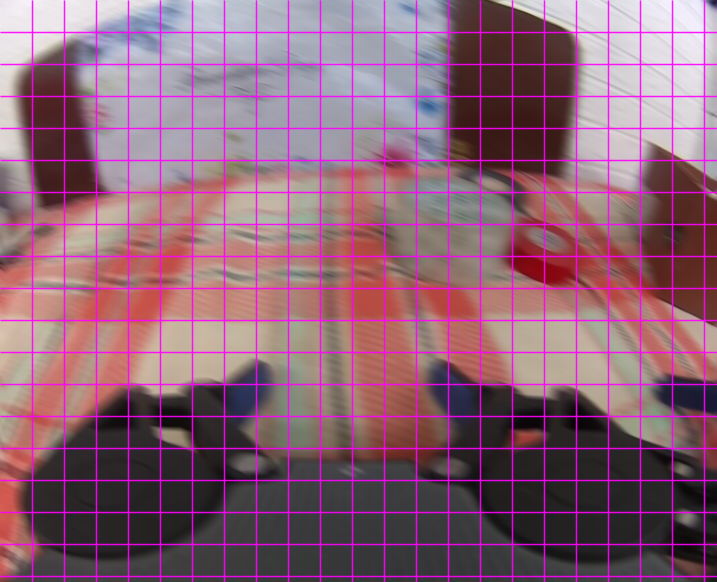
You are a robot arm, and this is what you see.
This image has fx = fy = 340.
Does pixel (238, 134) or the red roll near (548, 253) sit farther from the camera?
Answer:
pixel (238, 134)
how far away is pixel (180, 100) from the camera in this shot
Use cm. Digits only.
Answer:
31.8
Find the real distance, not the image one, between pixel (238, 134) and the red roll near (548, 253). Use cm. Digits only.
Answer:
35.9
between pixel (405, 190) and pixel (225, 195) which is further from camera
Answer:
pixel (225, 195)
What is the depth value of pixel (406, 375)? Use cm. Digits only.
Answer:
15.9
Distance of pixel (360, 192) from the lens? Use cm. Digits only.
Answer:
31.8
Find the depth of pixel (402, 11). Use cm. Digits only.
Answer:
28.5
